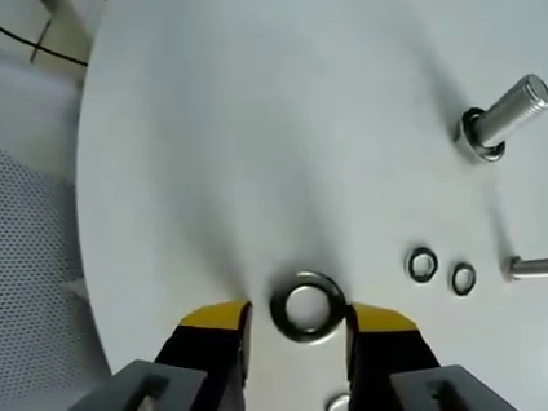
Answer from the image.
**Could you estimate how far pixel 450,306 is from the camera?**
4.7 inches

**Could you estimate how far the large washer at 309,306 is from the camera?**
4.9 inches

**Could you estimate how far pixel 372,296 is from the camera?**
4.9 inches

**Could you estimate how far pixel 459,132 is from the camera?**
5.4 inches

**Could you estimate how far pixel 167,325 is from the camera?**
5.0 inches

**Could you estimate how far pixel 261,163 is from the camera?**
5.6 inches

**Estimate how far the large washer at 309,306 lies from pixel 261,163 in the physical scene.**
3.0 inches

